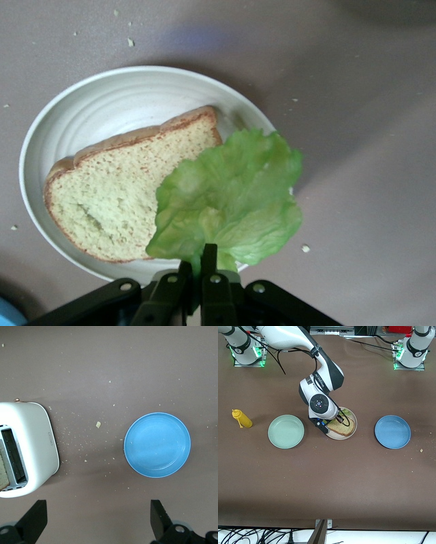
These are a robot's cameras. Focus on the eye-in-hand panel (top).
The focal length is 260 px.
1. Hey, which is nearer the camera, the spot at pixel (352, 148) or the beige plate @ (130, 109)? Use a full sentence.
Checking the spot at pixel (352, 148) against the beige plate @ (130, 109), the one with less depth is the beige plate @ (130, 109).
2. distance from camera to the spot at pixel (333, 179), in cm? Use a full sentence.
The z-distance from the camera to the spot at pixel (333, 179) is 23.2 centimetres.
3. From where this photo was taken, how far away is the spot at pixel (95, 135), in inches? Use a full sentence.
The spot at pixel (95, 135) has a depth from the camera of 7.5 inches.
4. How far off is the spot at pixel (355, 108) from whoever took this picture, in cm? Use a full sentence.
Along the camera's viewing axis, the spot at pixel (355, 108) is 20.4 centimetres out.
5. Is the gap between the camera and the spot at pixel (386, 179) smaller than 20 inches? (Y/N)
Y.
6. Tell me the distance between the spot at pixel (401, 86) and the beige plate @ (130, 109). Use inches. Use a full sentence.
In the real scene, the spot at pixel (401, 86) and the beige plate @ (130, 109) are separated by 7.9 inches, point to point.
